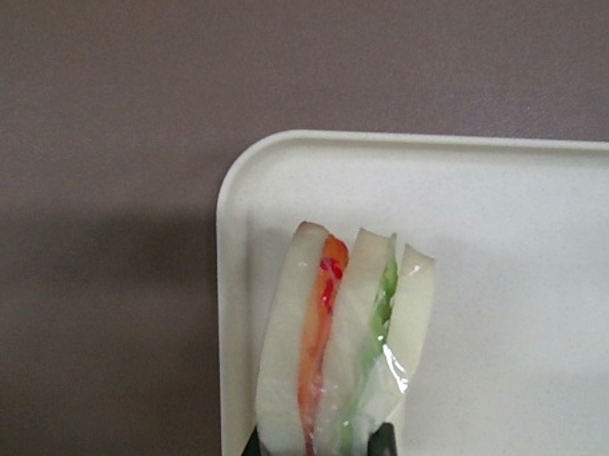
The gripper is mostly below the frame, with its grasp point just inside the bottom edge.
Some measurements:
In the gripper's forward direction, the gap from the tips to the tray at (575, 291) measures 7.1 cm.
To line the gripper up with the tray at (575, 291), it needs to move 10.5 cm right.
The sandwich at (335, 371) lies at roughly 13.6 cm from the camera.
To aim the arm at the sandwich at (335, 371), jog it 0.4 cm right and 3.4 cm up.
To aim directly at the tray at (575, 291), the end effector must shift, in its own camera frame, up.
